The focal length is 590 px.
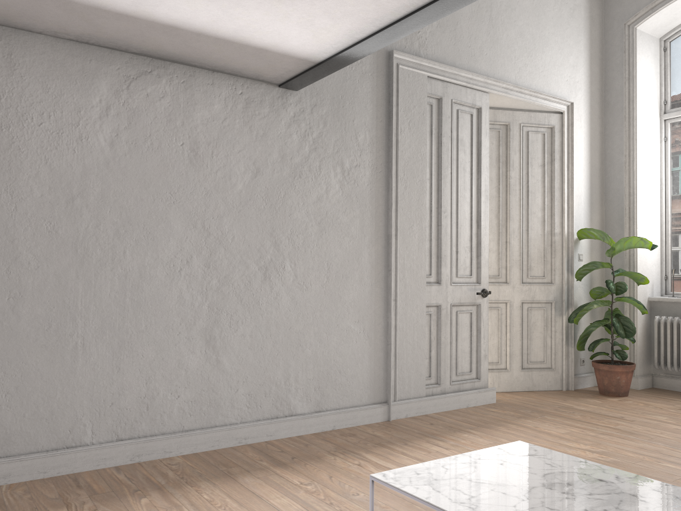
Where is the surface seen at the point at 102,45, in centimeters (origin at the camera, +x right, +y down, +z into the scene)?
(-139, -126, 345)

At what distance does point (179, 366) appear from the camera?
146 inches

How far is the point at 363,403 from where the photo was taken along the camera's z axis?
4.52 m

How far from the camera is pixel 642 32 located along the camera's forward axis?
6.19 m

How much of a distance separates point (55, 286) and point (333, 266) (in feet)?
6.18

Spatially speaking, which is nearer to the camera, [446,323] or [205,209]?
[205,209]

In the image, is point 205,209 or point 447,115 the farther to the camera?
point 447,115

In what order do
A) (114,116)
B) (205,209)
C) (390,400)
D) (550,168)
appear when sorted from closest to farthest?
(114,116), (205,209), (390,400), (550,168)

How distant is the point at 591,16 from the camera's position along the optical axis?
630cm

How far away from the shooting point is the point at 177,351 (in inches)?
146

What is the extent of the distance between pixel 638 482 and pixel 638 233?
4566 millimetres

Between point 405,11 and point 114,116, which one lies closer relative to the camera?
point 405,11

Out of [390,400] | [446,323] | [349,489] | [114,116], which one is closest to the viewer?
[349,489]

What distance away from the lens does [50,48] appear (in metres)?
3.33

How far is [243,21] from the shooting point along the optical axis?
311cm

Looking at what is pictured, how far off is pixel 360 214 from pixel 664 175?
381 cm

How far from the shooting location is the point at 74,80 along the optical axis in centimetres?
339

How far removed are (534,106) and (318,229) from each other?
9.48ft

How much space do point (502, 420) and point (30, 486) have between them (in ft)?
10.8

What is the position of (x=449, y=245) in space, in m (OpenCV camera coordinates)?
(0.94, -0.13, 5.08)

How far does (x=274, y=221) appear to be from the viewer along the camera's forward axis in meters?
4.11

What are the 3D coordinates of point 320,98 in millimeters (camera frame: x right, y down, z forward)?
(-149, -1190, 4341)

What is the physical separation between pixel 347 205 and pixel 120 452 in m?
2.28
